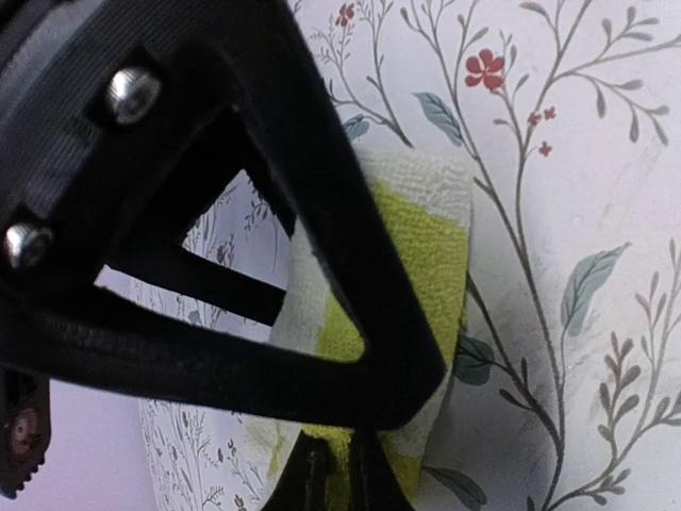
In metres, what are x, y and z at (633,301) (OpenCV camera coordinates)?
(0.070, 0.012, 0.066)

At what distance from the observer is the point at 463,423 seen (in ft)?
0.320

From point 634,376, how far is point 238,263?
194 mm

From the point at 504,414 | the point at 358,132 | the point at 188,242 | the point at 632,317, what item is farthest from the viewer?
the point at 188,242

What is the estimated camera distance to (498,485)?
3.37 inches

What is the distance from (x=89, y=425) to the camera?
39.8 centimetres

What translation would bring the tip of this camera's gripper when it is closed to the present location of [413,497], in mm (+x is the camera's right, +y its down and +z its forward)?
(26, 35, 12)

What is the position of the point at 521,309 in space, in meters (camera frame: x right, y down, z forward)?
(0.050, 0.016, 0.089)

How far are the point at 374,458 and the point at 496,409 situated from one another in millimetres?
42

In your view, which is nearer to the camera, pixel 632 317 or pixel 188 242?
pixel 632 317

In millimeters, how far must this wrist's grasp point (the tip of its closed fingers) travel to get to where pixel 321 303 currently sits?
38

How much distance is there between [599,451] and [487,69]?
4.51 inches

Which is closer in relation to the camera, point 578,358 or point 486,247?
point 578,358

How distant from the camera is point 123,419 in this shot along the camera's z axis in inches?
17.12

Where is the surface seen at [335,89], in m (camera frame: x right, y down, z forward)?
(-0.001, -0.072, 0.152)

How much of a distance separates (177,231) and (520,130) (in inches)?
4.16

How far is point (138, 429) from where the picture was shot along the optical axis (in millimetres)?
446

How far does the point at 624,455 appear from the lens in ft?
0.200

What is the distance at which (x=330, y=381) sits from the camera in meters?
0.052

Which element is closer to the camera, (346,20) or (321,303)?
(321,303)

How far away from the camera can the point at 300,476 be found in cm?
6.5

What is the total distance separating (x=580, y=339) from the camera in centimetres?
7.6

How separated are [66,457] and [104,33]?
1.920 ft

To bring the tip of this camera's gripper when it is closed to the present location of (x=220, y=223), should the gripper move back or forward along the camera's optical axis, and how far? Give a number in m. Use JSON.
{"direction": "forward", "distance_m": 0.136}

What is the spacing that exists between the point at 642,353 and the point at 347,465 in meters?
0.077

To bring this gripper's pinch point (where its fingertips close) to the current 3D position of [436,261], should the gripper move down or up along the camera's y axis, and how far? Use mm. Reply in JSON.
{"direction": "up", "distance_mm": 49}

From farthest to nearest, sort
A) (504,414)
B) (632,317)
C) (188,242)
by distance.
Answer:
1. (188,242)
2. (504,414)
3. (632,317)
